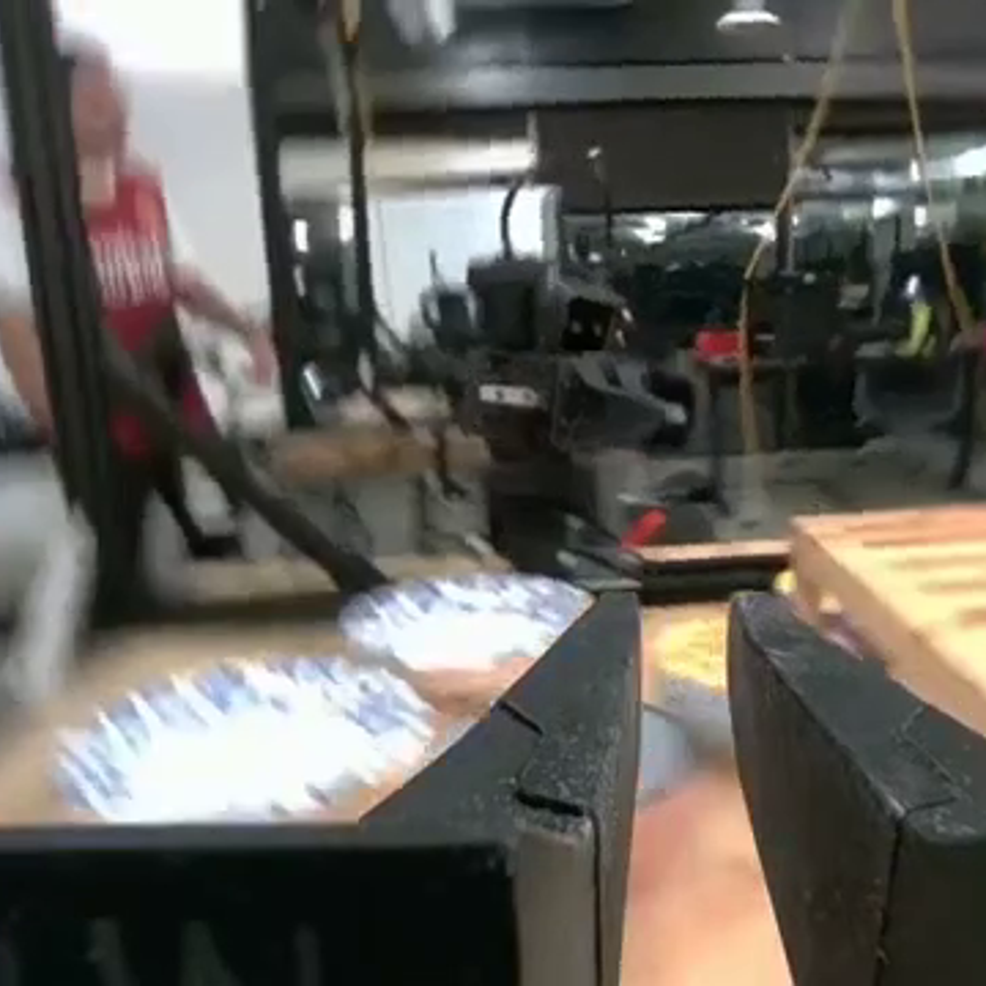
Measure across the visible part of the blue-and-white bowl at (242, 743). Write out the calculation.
True size ≈ 18.7 cm
Edge pixels: (62, 753), (431, 730)
Size in pixels = √((431 - 62)² + (753 - 730)²) = 370 px
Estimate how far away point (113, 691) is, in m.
0.642
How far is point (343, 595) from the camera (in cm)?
78.0
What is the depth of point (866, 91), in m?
4.642
